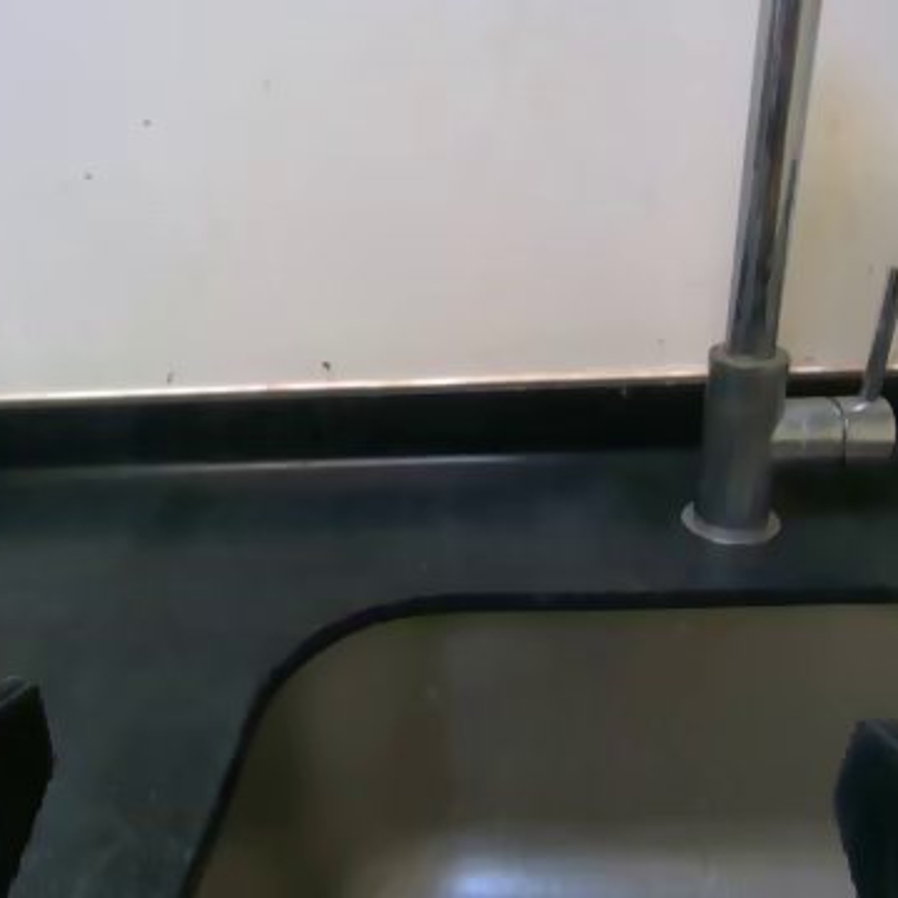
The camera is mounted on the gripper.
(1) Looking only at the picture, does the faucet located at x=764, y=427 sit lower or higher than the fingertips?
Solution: The faucet located at x=764, y=427 is higher in the picture.
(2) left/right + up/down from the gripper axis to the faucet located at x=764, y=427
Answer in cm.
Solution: Go 14.4 cm to the right and 9.2 cm down.
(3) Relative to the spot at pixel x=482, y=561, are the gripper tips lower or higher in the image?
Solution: In the image, the gripper tips appear lower than the spot at pixel x=482, y=561.
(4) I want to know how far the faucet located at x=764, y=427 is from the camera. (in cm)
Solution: That's 38.0 cm.
